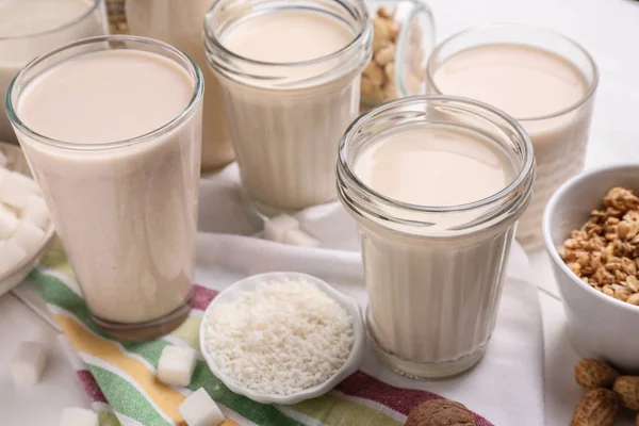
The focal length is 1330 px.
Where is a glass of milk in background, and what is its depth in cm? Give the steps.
Position in the image: (118, 173)
Opposite edges: (93, 38), (148, 337)
Span in the image = √((148 − 93)² + (337 − 38)²) = 304 px
True span ≈ 13.0 cm
Distance from the camera = focal length × true span / span in the image = 1330 × 13.0 / 304 = 56.9 cm
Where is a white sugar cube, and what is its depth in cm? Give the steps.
Position in the image: (28, 363)
Opposite edges: (21, 384), (35, 342)
Span in the image = √((35 − 21)² + (384 − 342)²) = 44 px
True span ≈ 2.0 cm
Distance from the camera = focal length × true span / span in the image = 1330 × 2.0 / 44 = 60.5 cm
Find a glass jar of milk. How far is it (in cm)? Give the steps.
Position in the image: (433, 224)
Opposite edges: (429, 377), (438, 96)
Span in the image = √((438 − 429)² + (377 − 96)²) = 281 px
True span ≈ 11.8 cm
Distance from the camera = focal length × true span / span in the image = 1330 × 11.8 / 281 = 55.9 cm
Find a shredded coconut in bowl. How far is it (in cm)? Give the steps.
Position in the image: (280, 337)
Opposite edges: (205, 341), (353, 333)
Span in the image = √((353 − 205)² + (341 − 333)²) = 148 px
True span ≈ 6.5 cm
Distance from the camera = focal length × true span / span in the image = 1330 × 6.5 / 148 = 58.4 cm
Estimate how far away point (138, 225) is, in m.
0.572
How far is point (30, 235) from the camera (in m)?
0.629
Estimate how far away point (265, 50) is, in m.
0.639
